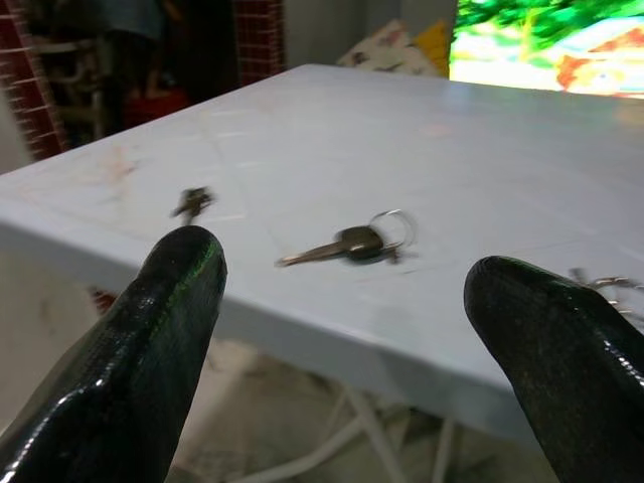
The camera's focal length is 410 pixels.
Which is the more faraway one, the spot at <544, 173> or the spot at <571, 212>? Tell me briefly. The spot at <544, 173> is further away.
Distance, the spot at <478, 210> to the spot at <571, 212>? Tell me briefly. I'd say 3.1 inches.
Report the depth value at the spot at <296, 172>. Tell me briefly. Depth: 16.6 inches.
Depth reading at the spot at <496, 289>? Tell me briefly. 3.6 inches from the camera.
